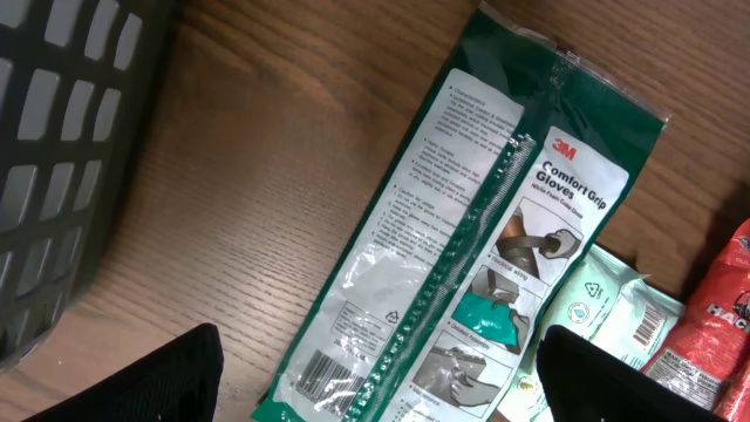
side-to-side offset of the mint-green packet at (x=598, y=306) from fingertips
I need it in millimetres. 137 millimeters right
Distance the end effector must still advance to draw level with the mint-green packet at (x=598, y=306)? I need it in millimetres. 114 millimeters
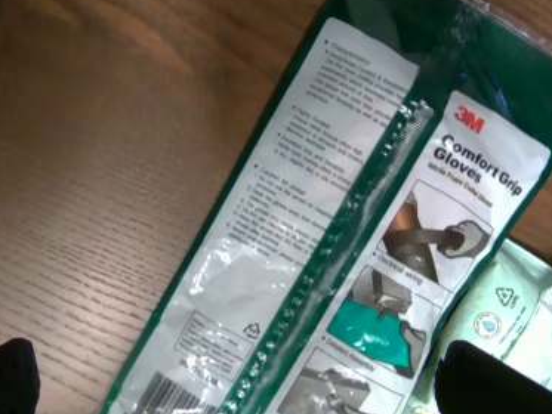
side-to-side offset of the small pale packet at (x=520, y=323) from fingertips
I need it in millimetres. 143 millimeters right
Distance the end effector must still advance to draw level with the green glove packet at (x=351, y=226)? I need it in millimetres. 133 millimeters
